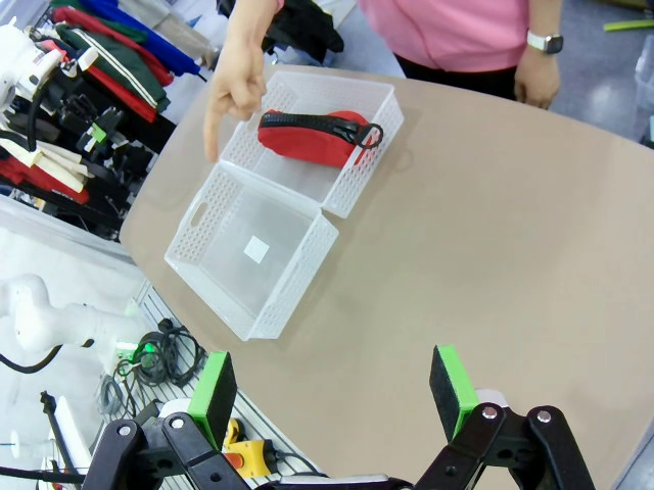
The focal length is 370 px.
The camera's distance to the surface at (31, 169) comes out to 149.8 centimeters.
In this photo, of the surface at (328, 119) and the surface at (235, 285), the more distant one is the surface at (235, 285).
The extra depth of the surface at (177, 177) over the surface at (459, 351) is 46.0 centimeters.
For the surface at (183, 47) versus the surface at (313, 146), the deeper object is the surface at (183, 47).
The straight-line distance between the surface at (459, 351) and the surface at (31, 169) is 212.4 centimeters.
